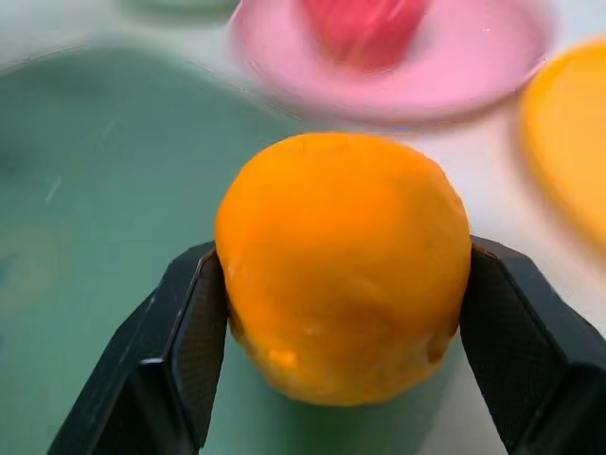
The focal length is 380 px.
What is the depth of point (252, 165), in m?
0.084
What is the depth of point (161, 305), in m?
0.067
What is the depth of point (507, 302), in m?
0.068
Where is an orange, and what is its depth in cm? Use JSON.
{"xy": [341, 257], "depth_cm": 6.9}
